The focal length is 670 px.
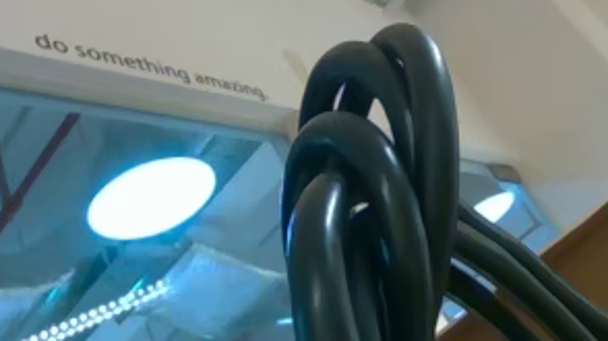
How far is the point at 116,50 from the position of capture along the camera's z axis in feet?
3.769

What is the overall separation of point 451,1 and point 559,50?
1.613 ft

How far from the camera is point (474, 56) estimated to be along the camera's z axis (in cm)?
243.8

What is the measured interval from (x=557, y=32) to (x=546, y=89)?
8.23 inches

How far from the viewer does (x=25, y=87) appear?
1047 mm

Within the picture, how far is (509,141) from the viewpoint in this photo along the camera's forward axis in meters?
2.314

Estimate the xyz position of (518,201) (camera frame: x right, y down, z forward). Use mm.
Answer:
(745, 108, 2263)

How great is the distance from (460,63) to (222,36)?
1.283 meters

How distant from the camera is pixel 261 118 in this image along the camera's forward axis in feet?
4.508

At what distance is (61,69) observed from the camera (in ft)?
3.462

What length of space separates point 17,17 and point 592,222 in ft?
2.918

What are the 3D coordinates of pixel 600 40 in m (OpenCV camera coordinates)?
(1.014, -0.445, 2.172)

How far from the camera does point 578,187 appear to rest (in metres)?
2.136

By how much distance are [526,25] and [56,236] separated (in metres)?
1.674

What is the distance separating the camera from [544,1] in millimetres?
2290

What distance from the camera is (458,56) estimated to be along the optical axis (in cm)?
247.7

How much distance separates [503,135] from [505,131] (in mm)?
17

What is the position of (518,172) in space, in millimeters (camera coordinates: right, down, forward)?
(751, 7, 2280)
